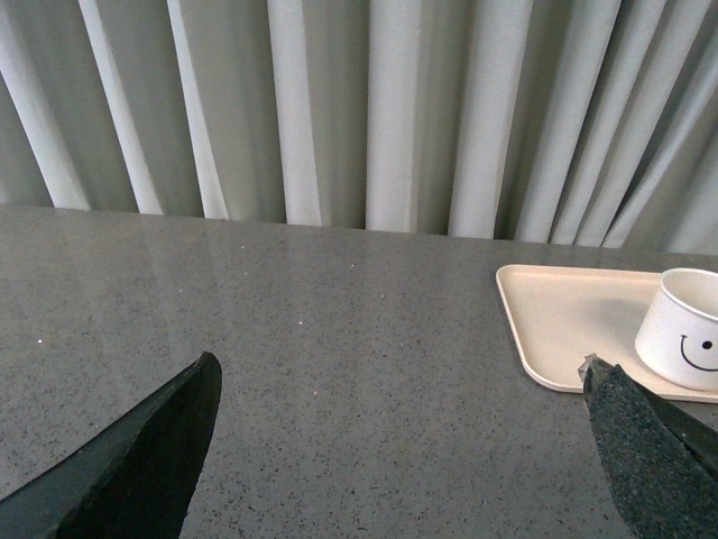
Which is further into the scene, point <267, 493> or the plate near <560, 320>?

The plate near <560, 320>

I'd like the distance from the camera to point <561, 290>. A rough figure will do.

57 centimetres

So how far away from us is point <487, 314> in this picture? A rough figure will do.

52 centimetres

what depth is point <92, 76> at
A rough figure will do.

65 centimetres

